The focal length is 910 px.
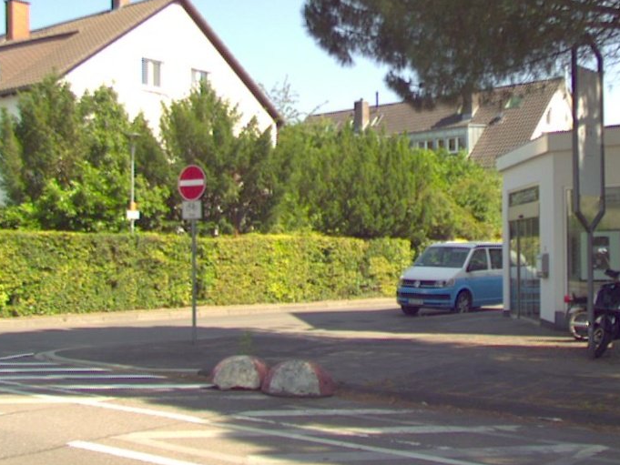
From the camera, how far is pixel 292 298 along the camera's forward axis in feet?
92.6

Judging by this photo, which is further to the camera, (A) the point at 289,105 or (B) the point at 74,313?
(A) the point at 289,105

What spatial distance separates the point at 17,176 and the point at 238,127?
7.54 metres

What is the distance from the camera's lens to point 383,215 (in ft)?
103

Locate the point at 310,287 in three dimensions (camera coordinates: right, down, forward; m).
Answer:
(0.01, 1.70, 28.96)

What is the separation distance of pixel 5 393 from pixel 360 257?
2098 centimetres

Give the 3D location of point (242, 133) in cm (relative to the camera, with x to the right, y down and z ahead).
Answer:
(-213, -304, 2871)

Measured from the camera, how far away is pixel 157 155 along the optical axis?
26.3m

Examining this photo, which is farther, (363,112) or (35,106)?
(363,112)

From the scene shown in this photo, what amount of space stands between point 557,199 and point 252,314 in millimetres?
11947

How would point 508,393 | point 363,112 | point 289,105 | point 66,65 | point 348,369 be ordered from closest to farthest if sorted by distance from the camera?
point 508,393, point 348,369, point 66,65, point 289,105, point 363,112

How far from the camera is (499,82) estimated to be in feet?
35.9

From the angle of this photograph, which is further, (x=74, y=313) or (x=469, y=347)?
(x=74, y=313)

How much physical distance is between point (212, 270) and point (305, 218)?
5.90 m

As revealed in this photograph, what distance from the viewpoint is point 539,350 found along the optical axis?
1415cm

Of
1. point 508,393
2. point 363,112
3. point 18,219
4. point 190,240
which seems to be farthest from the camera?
point 363,112

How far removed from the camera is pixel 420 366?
38.1ft

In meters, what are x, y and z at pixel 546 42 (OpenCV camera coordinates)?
(2.77, -2.15, 10.56)

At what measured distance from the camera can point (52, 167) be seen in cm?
2366

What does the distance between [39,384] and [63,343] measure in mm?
7154

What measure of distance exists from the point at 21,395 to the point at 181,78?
2381 cm

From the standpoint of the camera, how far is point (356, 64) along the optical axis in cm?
1447

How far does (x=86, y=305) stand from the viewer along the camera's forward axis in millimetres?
22849
